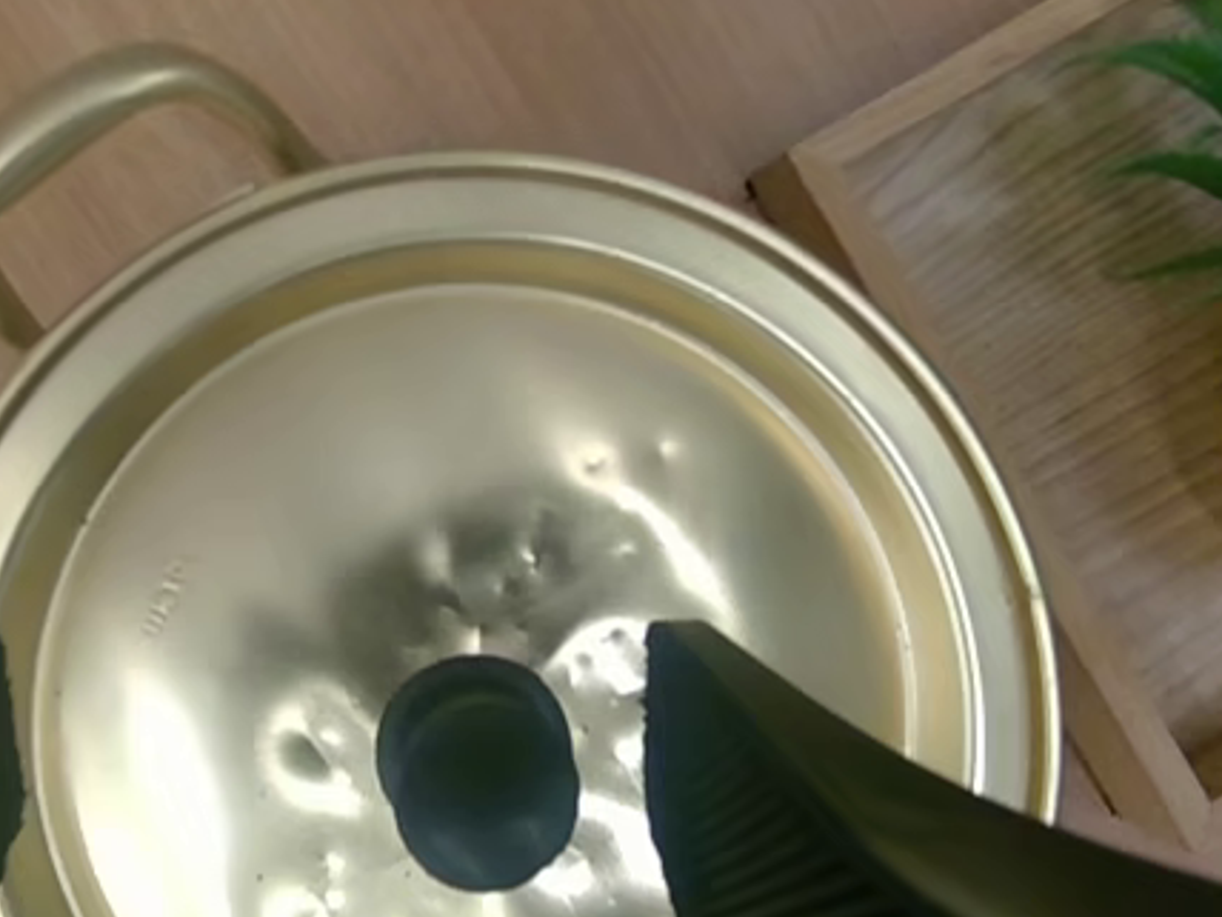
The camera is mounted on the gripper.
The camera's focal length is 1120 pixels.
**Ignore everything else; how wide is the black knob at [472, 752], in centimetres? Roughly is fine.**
2 cm

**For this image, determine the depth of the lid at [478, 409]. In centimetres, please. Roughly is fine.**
17 cm

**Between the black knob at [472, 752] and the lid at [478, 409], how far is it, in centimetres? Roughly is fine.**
5 cm

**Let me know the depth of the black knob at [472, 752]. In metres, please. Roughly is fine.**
0.14 m

